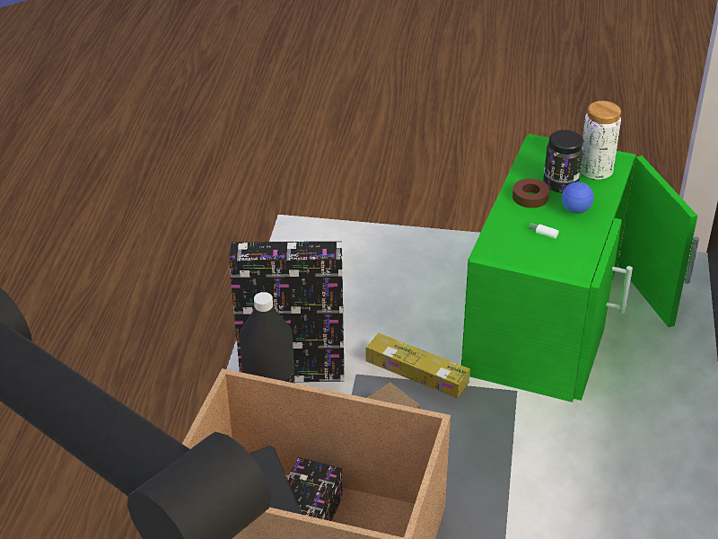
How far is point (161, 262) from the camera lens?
3713 mm

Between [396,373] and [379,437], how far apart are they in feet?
1.080

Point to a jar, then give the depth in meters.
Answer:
(600,139), 2.281 meters

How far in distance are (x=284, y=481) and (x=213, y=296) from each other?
5.443 feet

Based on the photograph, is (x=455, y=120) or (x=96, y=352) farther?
(x=455, y=120)

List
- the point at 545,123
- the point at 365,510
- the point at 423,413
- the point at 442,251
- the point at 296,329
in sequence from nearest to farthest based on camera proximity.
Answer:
the point at 423,413, the point at 365,510, the point at 296,329, the point at 442,251, the point at 545,123

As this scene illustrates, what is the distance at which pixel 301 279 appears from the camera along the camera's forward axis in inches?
85.23

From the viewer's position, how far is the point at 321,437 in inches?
81.11

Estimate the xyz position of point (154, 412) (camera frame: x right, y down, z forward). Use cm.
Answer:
(-52.8, 37.0, 324.4)

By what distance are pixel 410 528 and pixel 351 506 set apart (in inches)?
12.64

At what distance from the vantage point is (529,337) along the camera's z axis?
222.0cm

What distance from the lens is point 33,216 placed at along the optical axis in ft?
12.754

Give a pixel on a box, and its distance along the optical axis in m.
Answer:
(417, 365), 2.303 m

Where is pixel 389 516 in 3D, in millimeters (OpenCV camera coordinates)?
(51, 408, 2078)

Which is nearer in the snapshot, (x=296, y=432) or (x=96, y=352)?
(x=296, y=432)

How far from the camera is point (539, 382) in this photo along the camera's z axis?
7.475 ft

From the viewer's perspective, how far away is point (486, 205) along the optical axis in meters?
3.921

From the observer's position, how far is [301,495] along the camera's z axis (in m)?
2.017

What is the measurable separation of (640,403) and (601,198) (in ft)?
1.243
